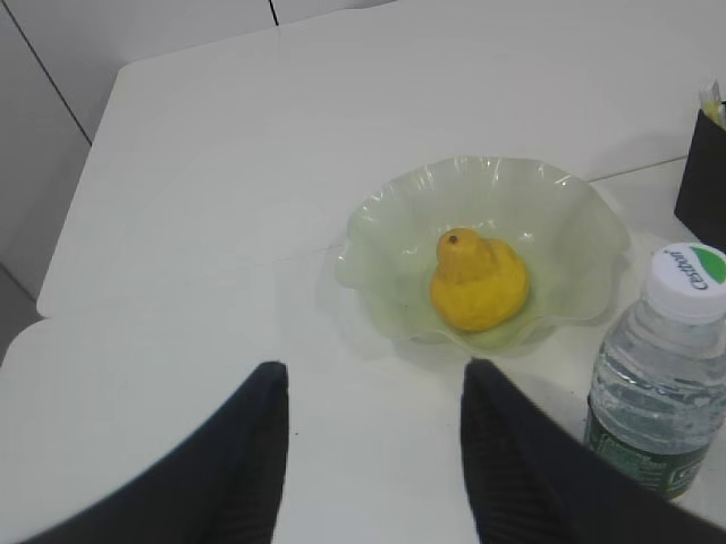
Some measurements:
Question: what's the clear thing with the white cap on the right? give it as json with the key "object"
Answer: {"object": "bottle"}

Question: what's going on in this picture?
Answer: a gripper is reaching over a white table that has a wavy pale green dish with a yellow-orange object in it, a clear bottle with a white cap, and part of a black container at the edge.

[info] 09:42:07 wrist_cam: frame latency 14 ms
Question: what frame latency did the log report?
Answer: the log reported a frame latency of 14 ms.

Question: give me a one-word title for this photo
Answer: tabletop

Question: i need the depth for pixel (665, 315)
Answer: about 231mm

